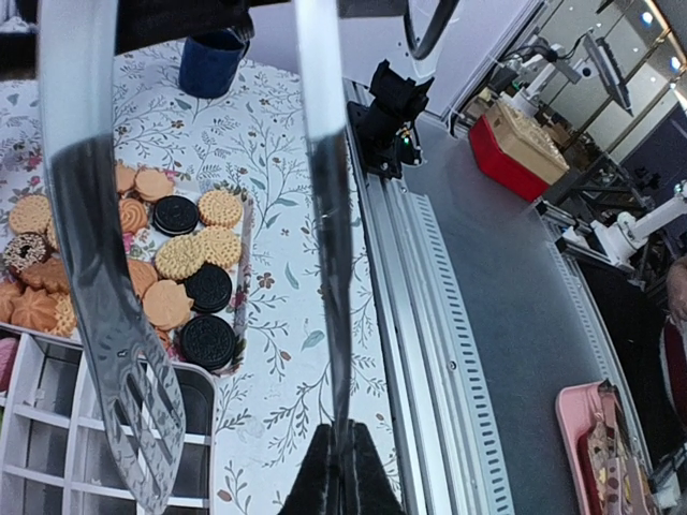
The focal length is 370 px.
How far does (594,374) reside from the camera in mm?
507

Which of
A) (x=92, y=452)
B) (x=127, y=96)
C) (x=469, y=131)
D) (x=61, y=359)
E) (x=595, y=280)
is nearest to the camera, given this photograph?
(x=92, y=452)

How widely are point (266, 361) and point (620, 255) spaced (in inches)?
38.92

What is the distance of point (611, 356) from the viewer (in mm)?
572

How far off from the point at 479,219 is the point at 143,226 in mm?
523

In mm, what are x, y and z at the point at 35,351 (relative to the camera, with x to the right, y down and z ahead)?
(-210, 68, 186)

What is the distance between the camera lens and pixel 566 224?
2.648 feet

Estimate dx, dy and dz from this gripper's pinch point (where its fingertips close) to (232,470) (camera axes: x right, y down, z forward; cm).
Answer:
(-8.1, 11.2, 14.0)

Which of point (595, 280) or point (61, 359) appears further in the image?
point (595, 280)

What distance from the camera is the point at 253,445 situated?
253 millimetres

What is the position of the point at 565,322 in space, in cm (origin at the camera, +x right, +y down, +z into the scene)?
(39.5, 12.3, 55.2)

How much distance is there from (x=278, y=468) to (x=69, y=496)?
0.16m

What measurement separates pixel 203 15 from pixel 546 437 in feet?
1.72

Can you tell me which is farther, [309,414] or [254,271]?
[254,271]

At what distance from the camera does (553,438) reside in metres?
0.38

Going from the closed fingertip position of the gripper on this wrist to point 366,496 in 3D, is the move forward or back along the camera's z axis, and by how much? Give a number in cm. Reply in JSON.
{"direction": "back", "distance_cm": 3.4}

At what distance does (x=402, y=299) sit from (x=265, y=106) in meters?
0.36

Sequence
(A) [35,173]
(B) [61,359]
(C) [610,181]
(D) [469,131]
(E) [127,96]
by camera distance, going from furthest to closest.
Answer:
(C) [610,181]
(D) [469,131]
(E) [127,96]
(A) [35,173]
(B) [61,359]

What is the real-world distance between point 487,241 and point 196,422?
0.51 meters

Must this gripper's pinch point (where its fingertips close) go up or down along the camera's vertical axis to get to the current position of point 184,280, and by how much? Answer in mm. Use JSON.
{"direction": "up", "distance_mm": 28}

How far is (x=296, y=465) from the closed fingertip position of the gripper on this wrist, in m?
0.20

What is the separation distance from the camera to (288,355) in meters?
0.31

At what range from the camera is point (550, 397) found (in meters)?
0.42

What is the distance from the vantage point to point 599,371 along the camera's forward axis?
522 millimetres

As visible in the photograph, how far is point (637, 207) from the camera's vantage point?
8.644 ft

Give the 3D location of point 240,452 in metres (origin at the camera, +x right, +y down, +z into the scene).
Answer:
(-0.076, 0.153, 0.245)

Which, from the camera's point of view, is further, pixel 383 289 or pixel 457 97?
pixel 457 97
